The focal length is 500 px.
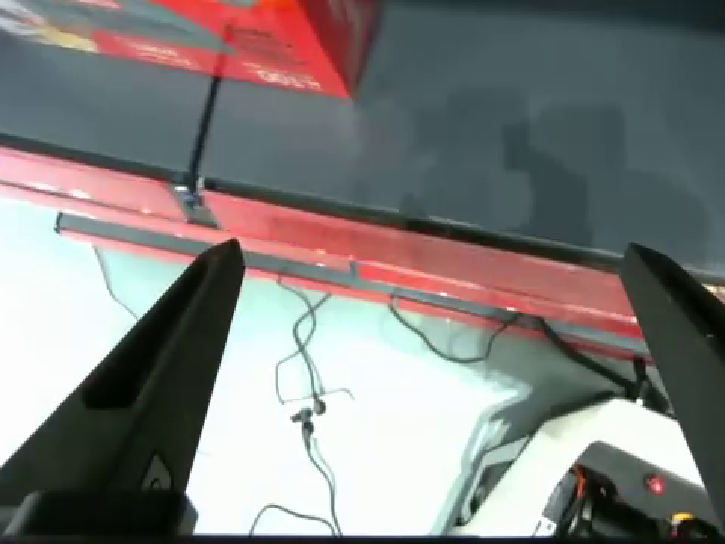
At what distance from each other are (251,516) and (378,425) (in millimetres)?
449

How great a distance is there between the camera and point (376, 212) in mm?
284

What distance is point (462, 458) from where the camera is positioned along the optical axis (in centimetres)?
116.6

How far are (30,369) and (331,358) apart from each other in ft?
2.620

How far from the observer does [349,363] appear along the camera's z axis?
1.226m

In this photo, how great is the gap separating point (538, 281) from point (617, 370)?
0.935 metres

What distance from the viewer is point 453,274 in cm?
29.8

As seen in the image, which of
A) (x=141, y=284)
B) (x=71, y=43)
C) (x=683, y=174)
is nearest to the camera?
(x=683, y=174)

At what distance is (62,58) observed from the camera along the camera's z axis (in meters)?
0.335

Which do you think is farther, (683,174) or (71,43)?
(71,43)

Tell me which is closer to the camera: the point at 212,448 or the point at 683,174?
the point at 683,174

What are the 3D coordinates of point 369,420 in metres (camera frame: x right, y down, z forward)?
(0.019, 0.368, 1.224)

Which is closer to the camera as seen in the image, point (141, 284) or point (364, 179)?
point (364, 179)

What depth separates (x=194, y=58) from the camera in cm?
29.4

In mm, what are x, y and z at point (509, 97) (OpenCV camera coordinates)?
(83, -98, 275)

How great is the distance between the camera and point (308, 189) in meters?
0.293

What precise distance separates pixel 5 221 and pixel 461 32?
1.431 meters

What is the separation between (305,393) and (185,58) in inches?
41.67

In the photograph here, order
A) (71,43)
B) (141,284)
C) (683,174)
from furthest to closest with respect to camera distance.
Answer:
(141,284)
(71,43)
(683,174)

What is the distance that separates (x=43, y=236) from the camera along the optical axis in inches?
51.67

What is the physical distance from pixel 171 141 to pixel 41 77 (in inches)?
3.98

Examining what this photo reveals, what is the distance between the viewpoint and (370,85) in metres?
0.293

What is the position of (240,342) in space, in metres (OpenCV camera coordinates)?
(-0.308, 0.181, 1.299)
